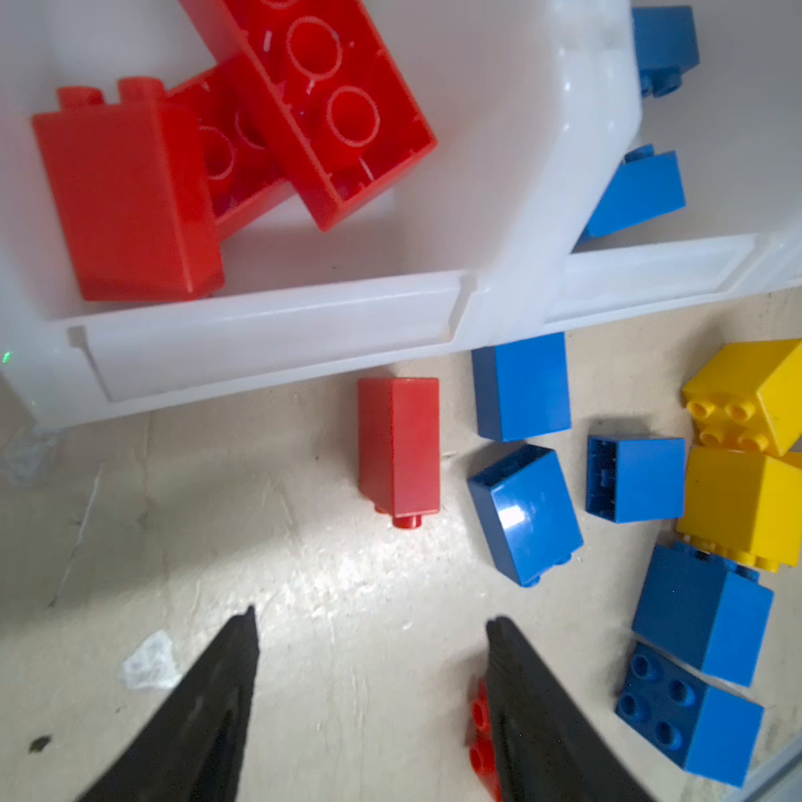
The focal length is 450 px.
Input: A robot computes the horizontal offset from the red lego at 304,59 to the red oblong plastic brick at 121,152 in image pixels, with x increasing rightward. Is that offset positive or negative?
Output: negative
Input: Would a gripper moving from the red oblong plastic brick at 121,152 to the red lego at 304,59 need to go leftward in the frame?
Output: no
Input: Suppose a leash fixed at the camera lets a toy go as far as the blue brick at 518,488 at most. Could the toy get to the red lego at 304,59?
Output: yes
Input: Taking the gripper as zero, is the blue brick at 518,488's sideways error toward the camera's right or left?
Output: right
Input: If the wrist camera were remounted upside down, on which side of the gripper would the blue brick at 518,488 show up in its photos, left or right?
Output: left
